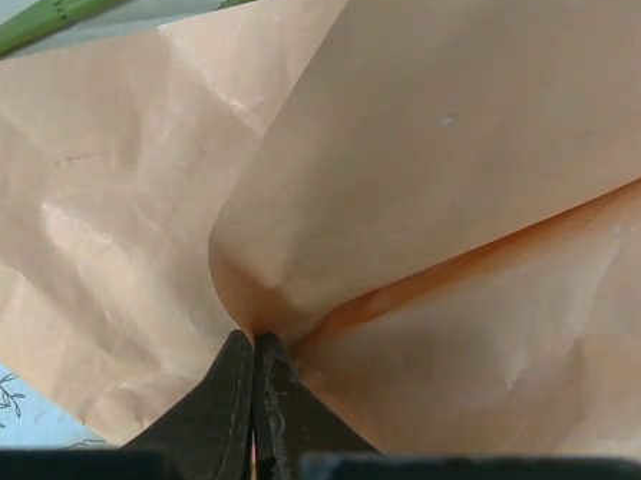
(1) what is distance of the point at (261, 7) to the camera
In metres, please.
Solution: In camera coordinates, the point at (261, 7) has a depth of 0.136 metres.
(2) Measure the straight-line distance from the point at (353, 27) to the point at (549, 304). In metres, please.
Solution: The point at (353, 27) and the point at (549, 304) sit about 0.073 metres from each other.
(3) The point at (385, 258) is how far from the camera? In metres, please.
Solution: Looking through the camera, the point at (385, 258) is about 0.140 metres away.
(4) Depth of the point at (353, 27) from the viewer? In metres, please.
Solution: The point at (353, 27) is at a depth of 0.132 metres.
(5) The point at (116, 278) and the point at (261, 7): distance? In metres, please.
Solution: The actual distance between the point at (116, 278) and the point at (261, 7) is close to 0.069 metres.
